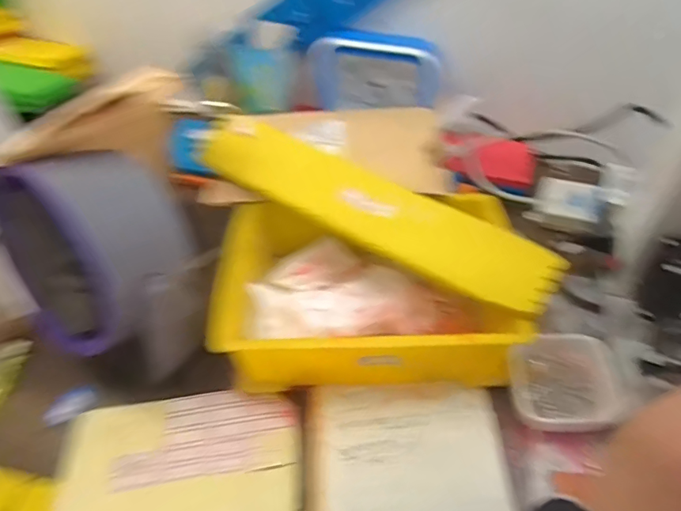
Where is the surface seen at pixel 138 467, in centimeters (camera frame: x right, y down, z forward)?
(-15.1, 16.1, 37.0)

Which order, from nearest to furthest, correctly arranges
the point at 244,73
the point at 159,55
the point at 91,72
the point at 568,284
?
the point at 568,284, the point at 244,73, the point at 91,72, the point at 159,55

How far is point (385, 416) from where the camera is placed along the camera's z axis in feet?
1.29

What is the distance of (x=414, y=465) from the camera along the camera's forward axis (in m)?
0.36

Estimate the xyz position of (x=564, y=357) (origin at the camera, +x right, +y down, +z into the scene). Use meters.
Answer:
(0.197, 0.090, 0.408)

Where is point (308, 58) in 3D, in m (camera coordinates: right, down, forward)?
(-0.034, -0.224, 0.592)

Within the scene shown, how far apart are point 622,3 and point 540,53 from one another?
10.3 centimetres

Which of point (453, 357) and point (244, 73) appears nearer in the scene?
point (453, 357)

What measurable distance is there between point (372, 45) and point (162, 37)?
0.38m

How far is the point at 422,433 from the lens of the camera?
38.2 cm

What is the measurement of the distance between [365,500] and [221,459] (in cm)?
11.8

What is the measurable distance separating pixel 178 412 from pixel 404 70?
16.59 inches

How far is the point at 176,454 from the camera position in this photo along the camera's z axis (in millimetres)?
381

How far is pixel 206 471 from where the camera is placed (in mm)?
370

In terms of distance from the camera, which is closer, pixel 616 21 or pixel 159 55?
pixel 616 21

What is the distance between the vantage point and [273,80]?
582 mm

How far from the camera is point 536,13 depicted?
0.51 metres

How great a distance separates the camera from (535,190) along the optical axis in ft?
1.81

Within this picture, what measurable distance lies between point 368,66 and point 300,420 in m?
0.40

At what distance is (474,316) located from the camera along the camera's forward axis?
423mm

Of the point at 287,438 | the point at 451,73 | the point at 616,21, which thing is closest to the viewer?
the point at 287,438

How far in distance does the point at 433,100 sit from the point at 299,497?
437mm
